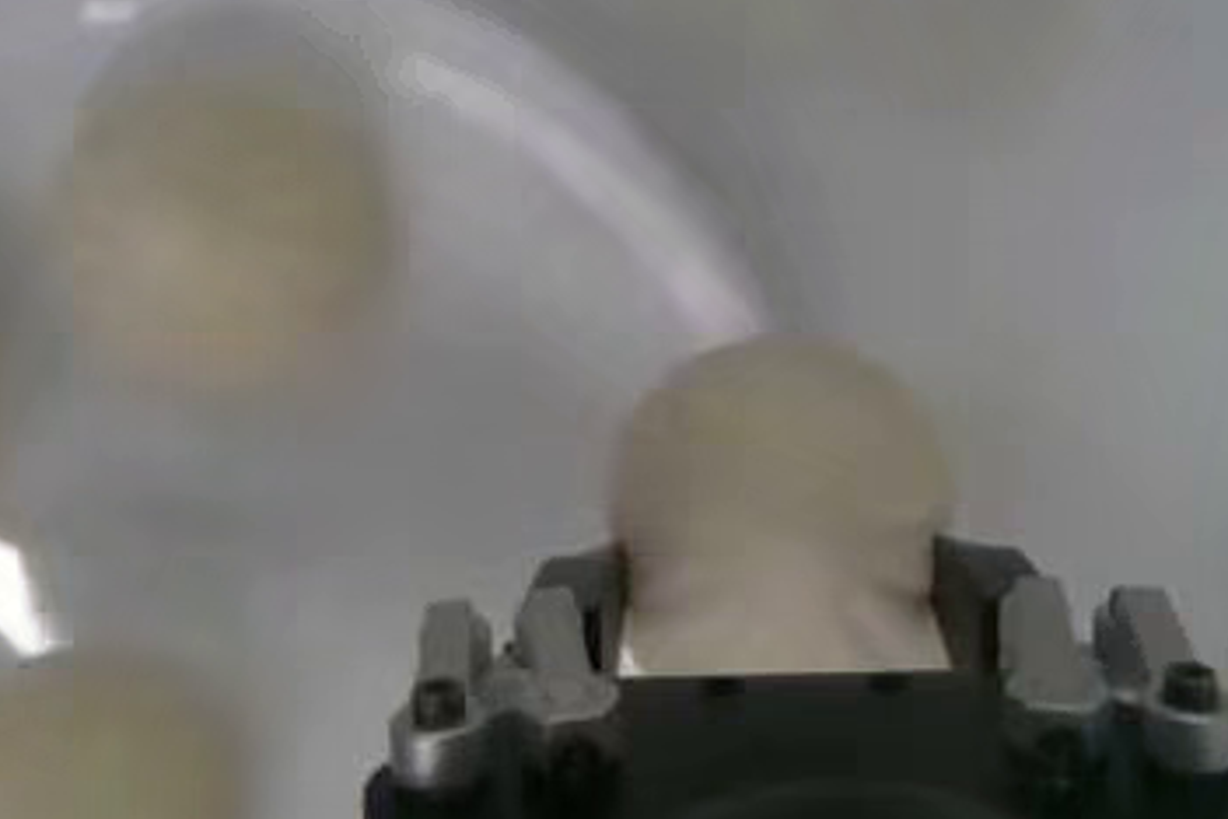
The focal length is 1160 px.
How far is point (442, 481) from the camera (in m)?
0.341
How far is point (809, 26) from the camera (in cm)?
38.9
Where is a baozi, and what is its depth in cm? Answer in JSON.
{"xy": [778, 505], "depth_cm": 22.8}
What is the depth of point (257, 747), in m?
0.322
